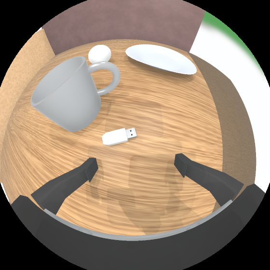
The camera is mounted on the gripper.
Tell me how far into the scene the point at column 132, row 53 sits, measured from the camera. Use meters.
Around 0.171 meters

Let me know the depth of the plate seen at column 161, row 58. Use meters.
Around 0.189 meters

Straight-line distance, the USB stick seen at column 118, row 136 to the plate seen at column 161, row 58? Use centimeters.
Around 26.5 centimeters

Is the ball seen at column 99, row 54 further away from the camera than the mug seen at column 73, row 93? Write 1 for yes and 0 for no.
1

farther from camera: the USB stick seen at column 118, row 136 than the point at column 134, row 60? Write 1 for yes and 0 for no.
0

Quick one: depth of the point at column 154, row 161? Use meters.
Around 0.108 meters

